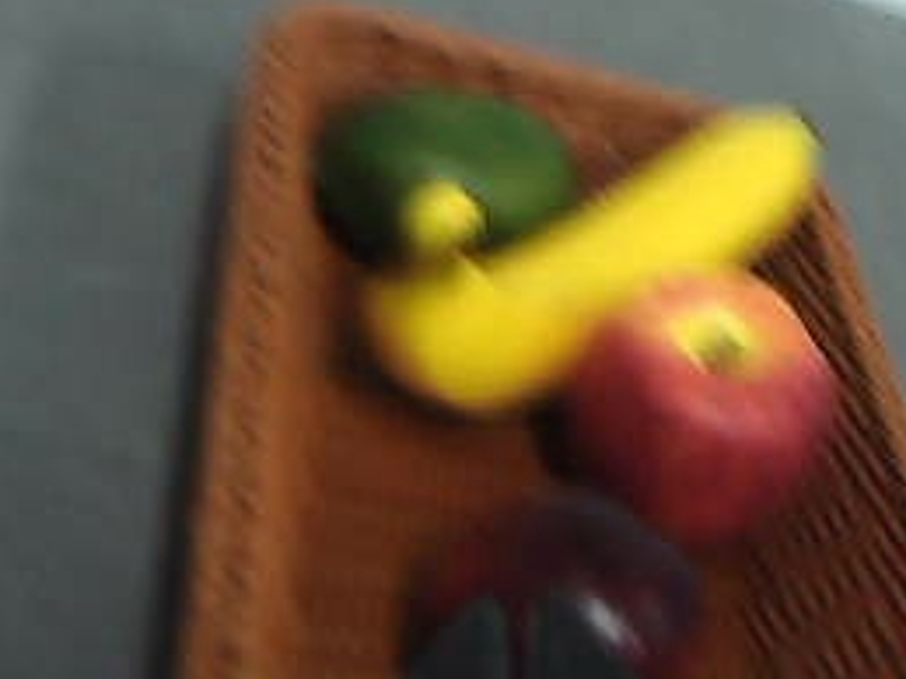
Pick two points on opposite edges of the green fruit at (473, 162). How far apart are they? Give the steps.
Actual size ≈ 7.6 cm
Edges: (320, 192), (568, 145)
Apparent size = sqrt((568 - 320)^2 + (192 - 145)^2) = 252 px
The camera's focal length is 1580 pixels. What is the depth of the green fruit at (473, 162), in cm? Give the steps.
Distance from the camera = focal length * actual size / apparent size = 1580 * 7.6 / 252 = 47.7 cm
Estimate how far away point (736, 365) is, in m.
0.410
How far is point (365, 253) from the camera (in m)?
0.485
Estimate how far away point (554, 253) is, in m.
0.450
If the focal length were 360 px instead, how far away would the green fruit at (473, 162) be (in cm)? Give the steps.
Distance from the camera = focal length * actual size / apparent size = 360 * 7.6 / 252 = 10.9 cm
